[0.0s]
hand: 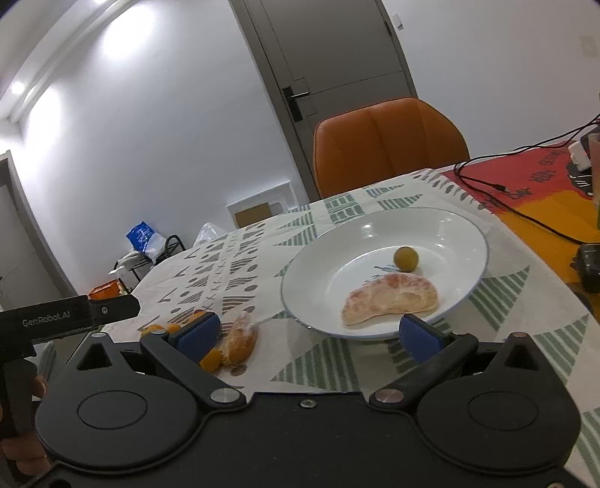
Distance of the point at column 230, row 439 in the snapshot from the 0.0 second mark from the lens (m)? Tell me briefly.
It's about 0.043 meters away.
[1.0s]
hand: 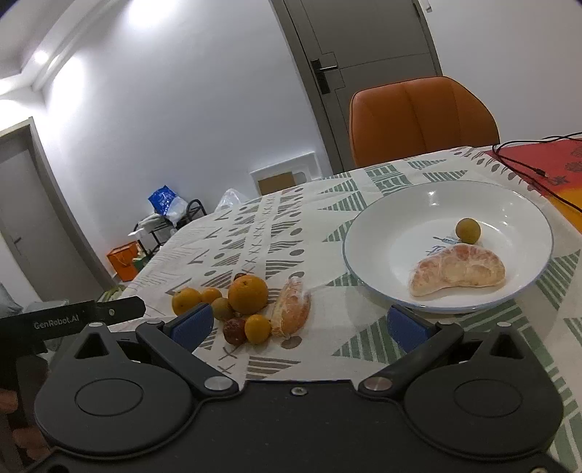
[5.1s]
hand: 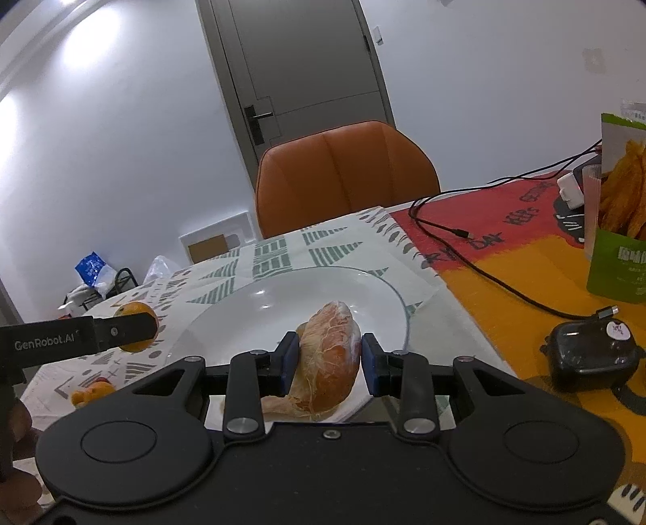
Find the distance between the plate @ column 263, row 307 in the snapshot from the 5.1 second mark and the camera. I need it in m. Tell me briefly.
Around 0.297 meters.
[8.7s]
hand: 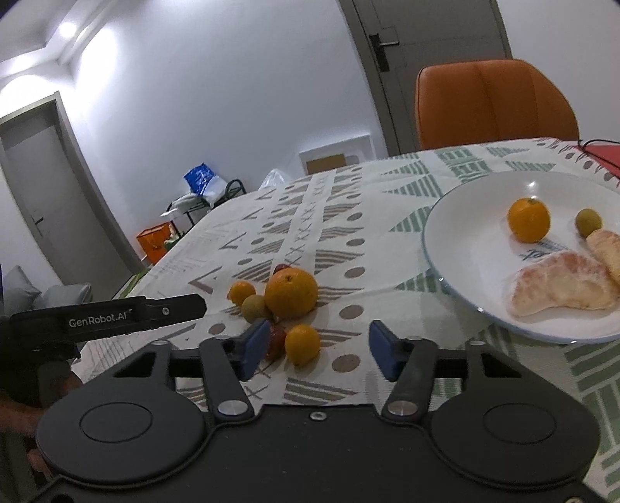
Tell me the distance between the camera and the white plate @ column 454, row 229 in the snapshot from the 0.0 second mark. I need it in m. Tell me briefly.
It's about 0.268 meters away.
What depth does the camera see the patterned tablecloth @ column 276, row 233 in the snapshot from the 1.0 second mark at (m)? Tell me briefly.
It's roughly 0.399 meters from the lens.
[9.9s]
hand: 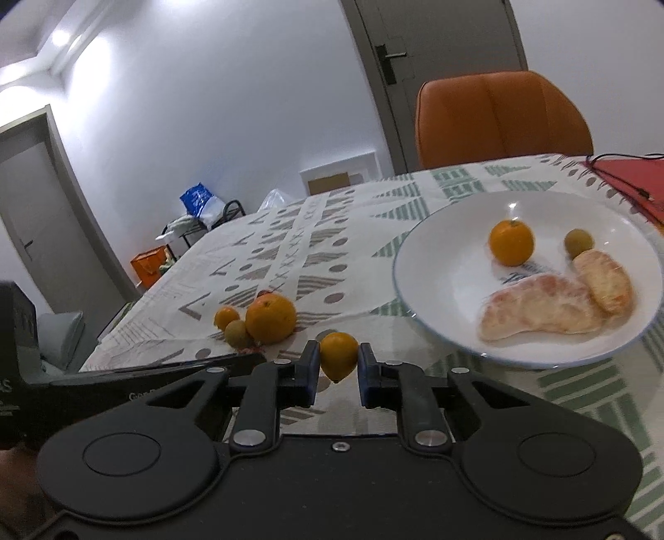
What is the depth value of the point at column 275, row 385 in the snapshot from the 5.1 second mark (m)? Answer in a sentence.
The point at column 275, row 385 in the snapshot from the 5.1 second mark sits about 0.090 meters away.
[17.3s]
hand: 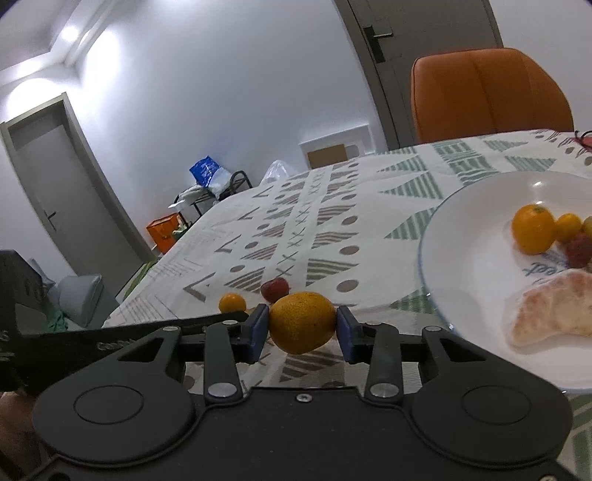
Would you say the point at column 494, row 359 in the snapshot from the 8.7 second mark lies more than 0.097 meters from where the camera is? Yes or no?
No
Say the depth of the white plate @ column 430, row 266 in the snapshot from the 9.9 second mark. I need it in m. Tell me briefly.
Approximately 0.236 meters.
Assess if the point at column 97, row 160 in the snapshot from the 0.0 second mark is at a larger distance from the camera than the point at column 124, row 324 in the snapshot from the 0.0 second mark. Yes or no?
Yes
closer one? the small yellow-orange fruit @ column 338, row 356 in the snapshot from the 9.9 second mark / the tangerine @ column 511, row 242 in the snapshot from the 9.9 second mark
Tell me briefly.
That's the small yellow-orange fruit.
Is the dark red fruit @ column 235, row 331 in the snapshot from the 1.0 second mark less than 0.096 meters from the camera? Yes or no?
No
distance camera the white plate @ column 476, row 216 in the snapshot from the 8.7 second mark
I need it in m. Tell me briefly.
About 0.225 meters from the camera.
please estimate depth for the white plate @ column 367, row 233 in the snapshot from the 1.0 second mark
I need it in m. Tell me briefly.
Close to 0.279 meters.
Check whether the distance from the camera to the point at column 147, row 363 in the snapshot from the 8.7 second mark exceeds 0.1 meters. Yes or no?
No
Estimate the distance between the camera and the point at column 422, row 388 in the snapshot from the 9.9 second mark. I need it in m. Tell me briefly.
About 0.080 meters.
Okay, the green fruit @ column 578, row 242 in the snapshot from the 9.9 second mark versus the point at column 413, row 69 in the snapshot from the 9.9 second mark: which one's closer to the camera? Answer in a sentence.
It looks like the green fruit @ column 578, row 242 in the snapshot from the 9.9 second mark is nearer.
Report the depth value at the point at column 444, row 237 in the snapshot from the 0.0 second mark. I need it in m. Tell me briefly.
Roughly 0.276 meters from the viewpoint.
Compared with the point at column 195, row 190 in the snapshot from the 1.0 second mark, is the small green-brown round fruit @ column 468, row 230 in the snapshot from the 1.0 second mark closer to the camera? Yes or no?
Yes
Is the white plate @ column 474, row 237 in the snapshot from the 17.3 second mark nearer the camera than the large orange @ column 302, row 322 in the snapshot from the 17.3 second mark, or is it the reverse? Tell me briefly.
The large orange, it seems.
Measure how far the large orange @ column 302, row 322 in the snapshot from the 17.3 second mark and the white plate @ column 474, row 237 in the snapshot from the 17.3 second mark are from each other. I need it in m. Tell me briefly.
Around 0.154 meters, point to point.
